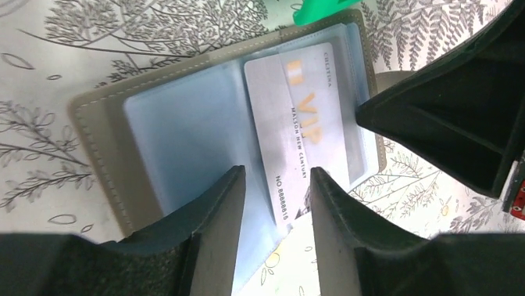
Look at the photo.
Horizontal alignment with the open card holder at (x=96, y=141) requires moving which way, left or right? Left
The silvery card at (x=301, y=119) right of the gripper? Yep
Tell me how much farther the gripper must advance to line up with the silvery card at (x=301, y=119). 0.037 m
